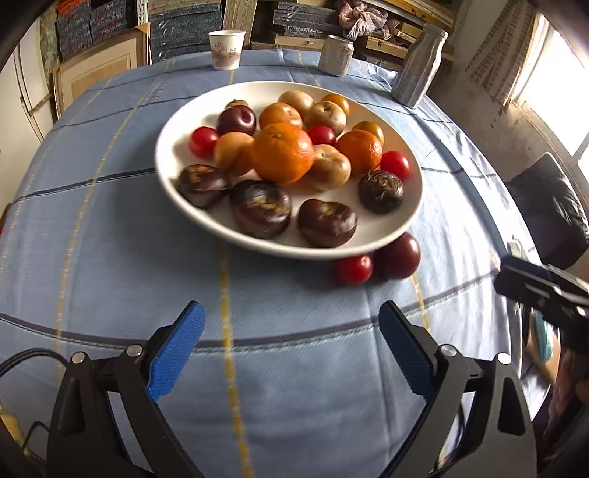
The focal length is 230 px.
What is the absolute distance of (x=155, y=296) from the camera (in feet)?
0.450

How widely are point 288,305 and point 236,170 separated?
0.354 ft

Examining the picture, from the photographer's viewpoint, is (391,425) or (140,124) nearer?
(391,425)

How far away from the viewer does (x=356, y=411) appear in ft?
0.393

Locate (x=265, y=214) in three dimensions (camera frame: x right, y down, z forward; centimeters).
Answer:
(-1.7, -1.8, 14.4)

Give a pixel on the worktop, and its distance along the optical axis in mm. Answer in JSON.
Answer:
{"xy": [110, 228], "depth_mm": 153}

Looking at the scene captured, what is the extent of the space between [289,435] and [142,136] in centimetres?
33.2

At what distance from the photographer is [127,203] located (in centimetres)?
16.8

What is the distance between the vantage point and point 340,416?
0.117 m

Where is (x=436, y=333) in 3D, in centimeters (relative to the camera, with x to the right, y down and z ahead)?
(12.5, 7.9, 15.5)

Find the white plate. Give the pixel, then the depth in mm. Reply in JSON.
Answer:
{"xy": [169, 162], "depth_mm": 157}

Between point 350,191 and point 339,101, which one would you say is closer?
point 350,191

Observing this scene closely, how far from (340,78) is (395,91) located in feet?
0.404

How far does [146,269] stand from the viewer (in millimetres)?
145

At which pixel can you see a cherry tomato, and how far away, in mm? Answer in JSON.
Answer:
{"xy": [353, 269], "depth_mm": 149}

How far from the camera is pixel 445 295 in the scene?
174mm

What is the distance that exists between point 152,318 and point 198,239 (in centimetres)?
7.0

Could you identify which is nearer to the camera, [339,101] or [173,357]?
[173,357]

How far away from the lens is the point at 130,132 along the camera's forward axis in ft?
0.706

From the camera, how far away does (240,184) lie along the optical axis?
15.1 centimetres
